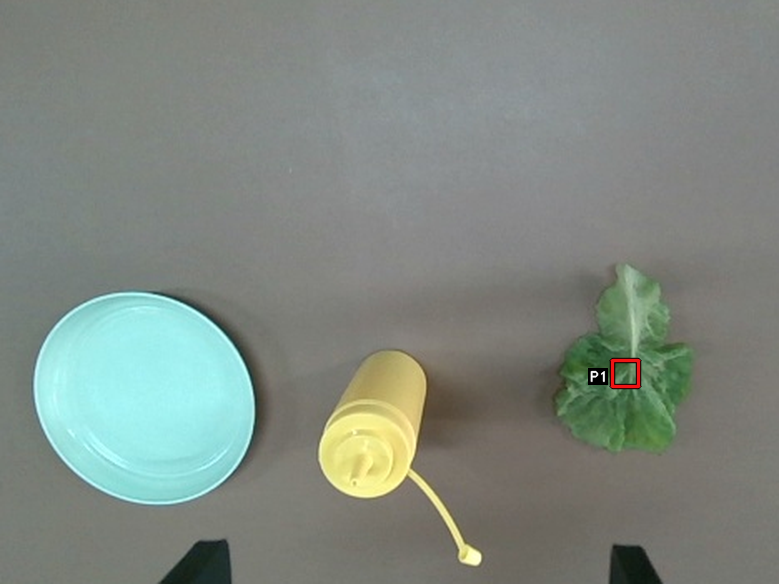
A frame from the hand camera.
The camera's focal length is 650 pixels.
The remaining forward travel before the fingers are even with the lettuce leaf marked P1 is forty centimetres.
